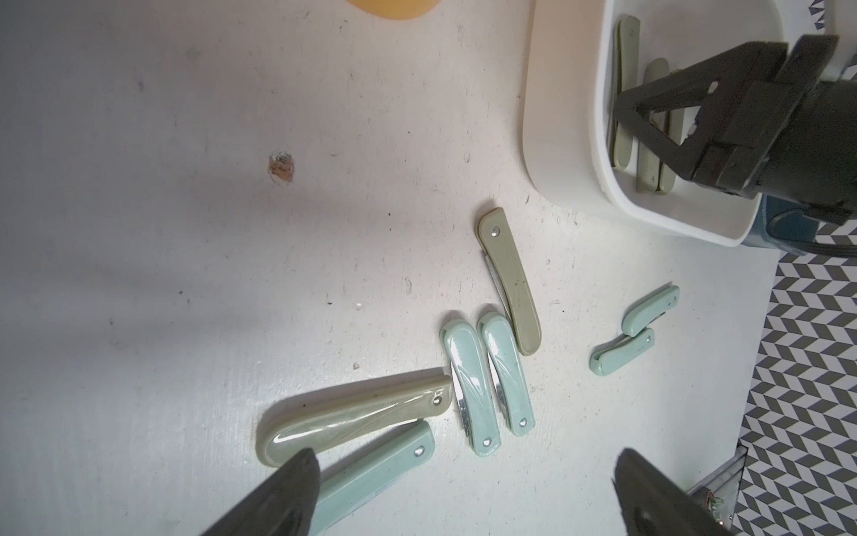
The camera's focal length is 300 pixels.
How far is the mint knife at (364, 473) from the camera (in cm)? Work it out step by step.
True span ≈ 2.4 cm
Opposite edges: (357, 461), (378, 494)
Apparent span = sqrt((378 - 357)^2 + (494 - 461)^2) = 39 px
Depth = focal length * true span / apparent span = 300 * 2.4 / 39 = 18.5 cm
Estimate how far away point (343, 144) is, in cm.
14.5
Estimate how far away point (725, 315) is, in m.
0.450
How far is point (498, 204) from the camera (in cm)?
19.9
